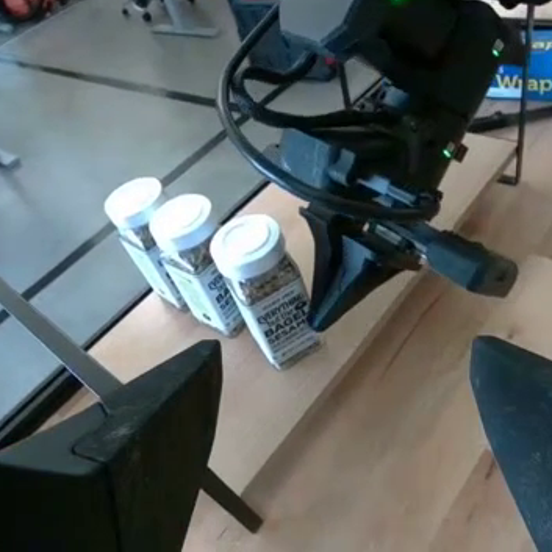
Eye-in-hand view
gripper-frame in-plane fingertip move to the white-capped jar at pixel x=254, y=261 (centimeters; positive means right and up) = [-3.4, -3.8]
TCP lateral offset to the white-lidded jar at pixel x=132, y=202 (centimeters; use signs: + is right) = -12.9
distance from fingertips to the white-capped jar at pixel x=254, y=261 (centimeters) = 18.9
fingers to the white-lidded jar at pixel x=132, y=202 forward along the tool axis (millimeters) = 266
